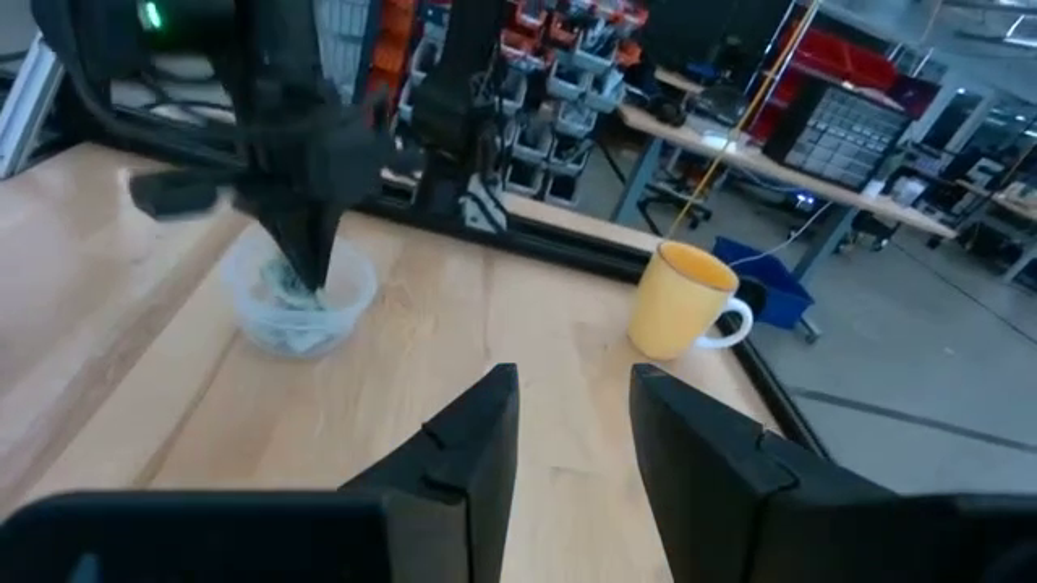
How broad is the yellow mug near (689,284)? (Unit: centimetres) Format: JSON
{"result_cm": 11.5}

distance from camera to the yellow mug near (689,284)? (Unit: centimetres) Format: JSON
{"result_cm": 47.5}

